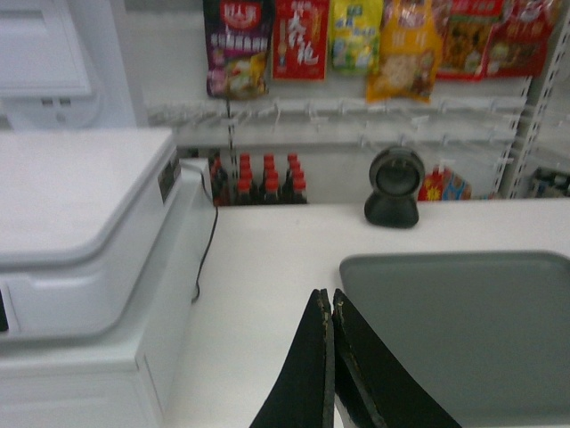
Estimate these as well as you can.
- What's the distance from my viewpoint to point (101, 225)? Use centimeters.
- Roughly 25.5 cm from the viewpoint.
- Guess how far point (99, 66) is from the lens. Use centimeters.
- Depth: 48.4 cm.
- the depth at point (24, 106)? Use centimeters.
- Estimated at 49.7 cm.
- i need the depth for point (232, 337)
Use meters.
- 0.418 m or so.
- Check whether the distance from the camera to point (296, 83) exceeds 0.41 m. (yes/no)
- yes
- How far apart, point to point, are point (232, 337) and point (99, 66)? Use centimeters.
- The distance is about 39.9 cm.
